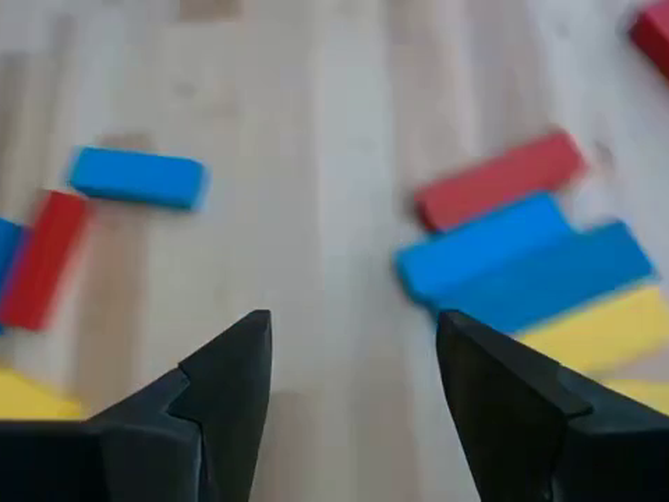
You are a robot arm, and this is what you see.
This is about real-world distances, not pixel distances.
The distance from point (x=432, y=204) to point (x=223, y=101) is 14 centimeters.
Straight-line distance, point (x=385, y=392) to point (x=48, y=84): 29 centimeters.
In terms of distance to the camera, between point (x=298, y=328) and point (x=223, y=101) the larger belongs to point (x=223, y=101).
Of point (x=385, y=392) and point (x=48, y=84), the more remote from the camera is point (x=48, y=84).
